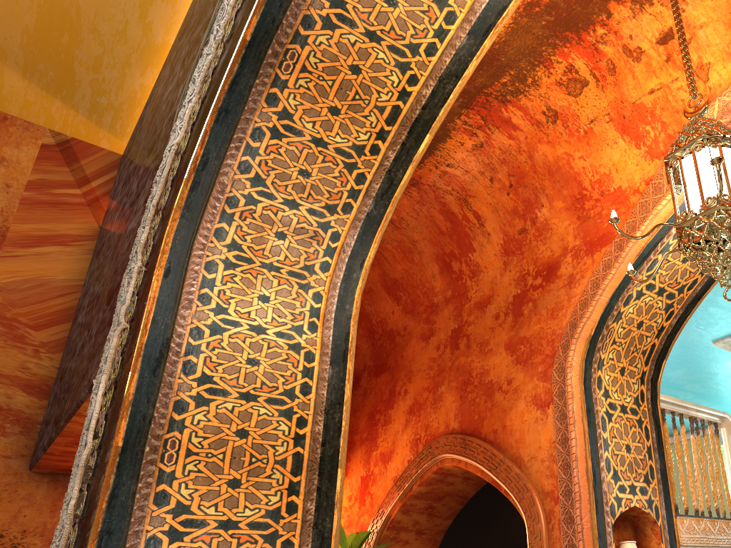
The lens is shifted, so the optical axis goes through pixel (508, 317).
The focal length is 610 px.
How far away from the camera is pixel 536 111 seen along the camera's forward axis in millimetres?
5265

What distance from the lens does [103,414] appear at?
10.2ft

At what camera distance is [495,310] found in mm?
6212

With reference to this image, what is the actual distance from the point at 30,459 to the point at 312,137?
5.02 metres

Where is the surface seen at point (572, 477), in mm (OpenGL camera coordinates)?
(491, -1247, -4756)

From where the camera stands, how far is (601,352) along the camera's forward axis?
5.30 m

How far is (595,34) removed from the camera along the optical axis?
4.62 metres

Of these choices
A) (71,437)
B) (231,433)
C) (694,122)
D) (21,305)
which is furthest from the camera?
(21,305)

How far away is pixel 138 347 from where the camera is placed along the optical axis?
295cm

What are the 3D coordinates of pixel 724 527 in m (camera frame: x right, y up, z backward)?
(2.06, -2.00, -5.78)

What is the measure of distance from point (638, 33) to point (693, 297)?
235 centimetres

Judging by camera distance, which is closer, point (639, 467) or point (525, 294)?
point (639, 467)

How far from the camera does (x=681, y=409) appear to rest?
6.14 metres

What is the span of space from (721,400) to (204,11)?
9.64 m

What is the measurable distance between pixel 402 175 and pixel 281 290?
1001 mm

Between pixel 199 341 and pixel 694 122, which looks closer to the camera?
pixel 199 341

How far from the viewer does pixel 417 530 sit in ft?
22.8

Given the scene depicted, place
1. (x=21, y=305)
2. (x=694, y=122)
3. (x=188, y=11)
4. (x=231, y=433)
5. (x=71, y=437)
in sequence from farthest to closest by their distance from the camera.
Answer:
(x=21, y=305) > (x=188, y=11) > (x=71, y=437) > (x=694, y=122) > (x=231, y=433)

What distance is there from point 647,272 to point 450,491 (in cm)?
332

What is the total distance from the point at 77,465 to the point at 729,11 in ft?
15.4

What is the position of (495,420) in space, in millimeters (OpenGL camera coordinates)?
(-145, -979, -5775)

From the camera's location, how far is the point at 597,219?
17.7 ft

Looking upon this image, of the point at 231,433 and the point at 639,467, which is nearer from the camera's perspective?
the point at 231,433
